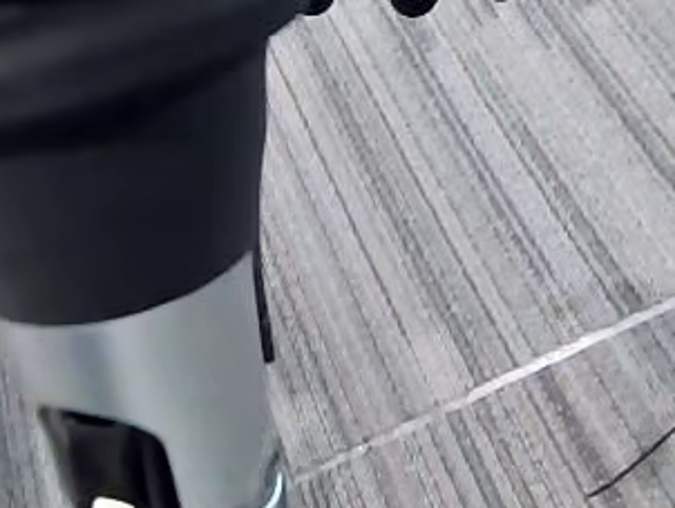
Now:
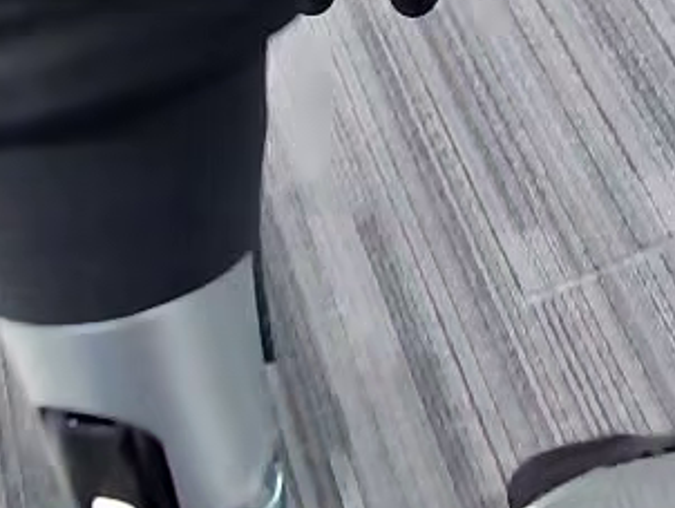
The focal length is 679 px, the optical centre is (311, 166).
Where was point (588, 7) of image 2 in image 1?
[365, 166]
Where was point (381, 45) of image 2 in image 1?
hidden
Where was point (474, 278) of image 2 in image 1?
hidden
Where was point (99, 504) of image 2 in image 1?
on the gripper
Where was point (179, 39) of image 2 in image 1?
on the gripper
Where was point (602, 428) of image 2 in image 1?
out of view
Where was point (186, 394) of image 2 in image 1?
on the gripper
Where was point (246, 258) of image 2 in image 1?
on the gripper
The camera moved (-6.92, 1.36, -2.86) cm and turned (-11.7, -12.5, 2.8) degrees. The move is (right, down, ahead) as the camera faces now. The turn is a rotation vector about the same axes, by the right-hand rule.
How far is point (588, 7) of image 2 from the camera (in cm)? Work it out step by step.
In image 1: (365, 166)
Lens distortion: small
Without the rotation = (365, 166) rotated by (11.7, 12.5, -2.8) degrees = (519, 15)
Parallax in x = 519 - 588 = -69 px
Pixels from centre = 519 - 311 = 208 px
Depth = (focal length * move right - pixels from centre * move ahead) / parallax = (679 * (-6.92) - 208 * (-2.86)) / (-69) = (-4698.68 - (-594.88)) / (-69) = -4103.8 / (-69) = 59.5 cm
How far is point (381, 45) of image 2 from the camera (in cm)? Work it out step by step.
In image 1: hidden, so can't triangulate
Depth: about 67.1 cm
